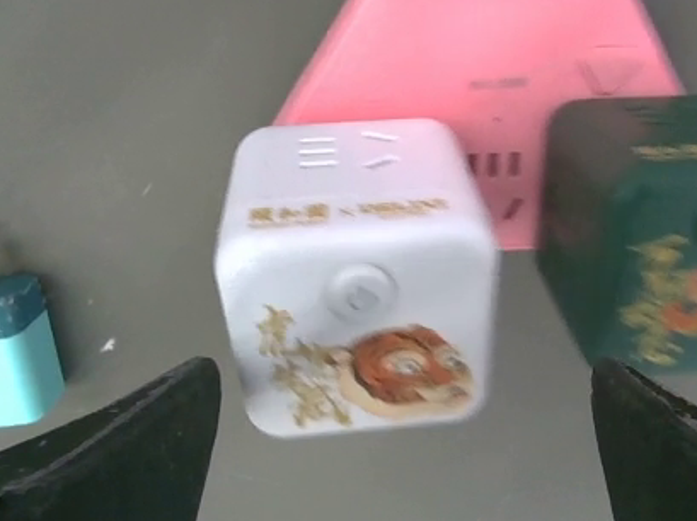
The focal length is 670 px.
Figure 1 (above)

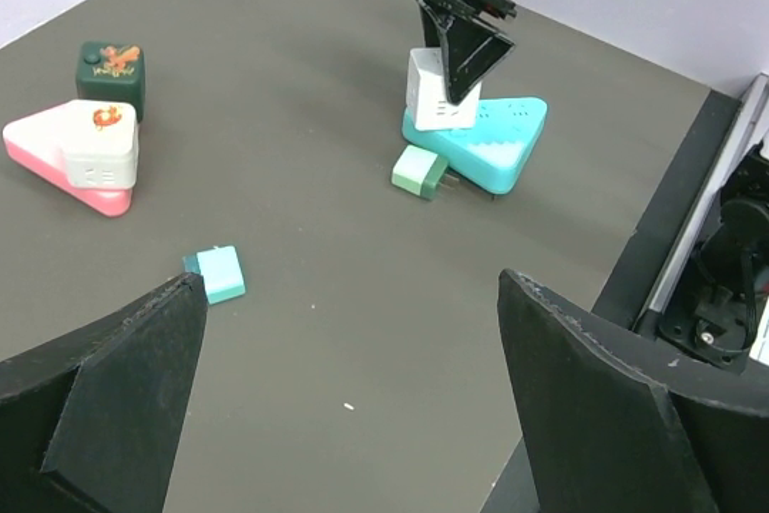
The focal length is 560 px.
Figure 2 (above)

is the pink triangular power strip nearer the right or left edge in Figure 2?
left
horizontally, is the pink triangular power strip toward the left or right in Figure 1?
right
